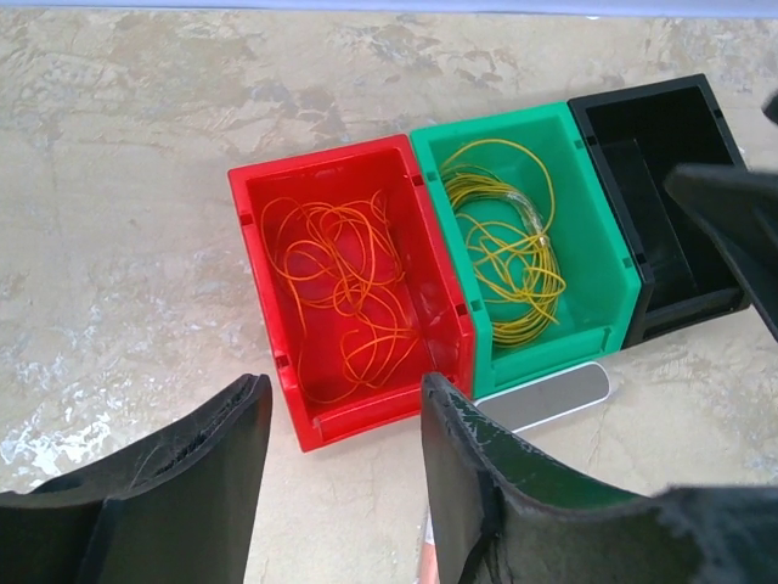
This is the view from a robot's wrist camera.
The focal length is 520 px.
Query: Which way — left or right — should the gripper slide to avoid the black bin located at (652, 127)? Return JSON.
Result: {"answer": "left"}
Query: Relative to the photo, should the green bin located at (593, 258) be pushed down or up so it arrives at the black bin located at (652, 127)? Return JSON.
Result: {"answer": "up"}
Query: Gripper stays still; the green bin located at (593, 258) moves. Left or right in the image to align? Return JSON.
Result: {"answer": "left"}
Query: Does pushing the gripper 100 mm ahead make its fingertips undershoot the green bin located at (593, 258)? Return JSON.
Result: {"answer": true}
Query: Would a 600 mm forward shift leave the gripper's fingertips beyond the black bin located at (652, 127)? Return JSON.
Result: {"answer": true}
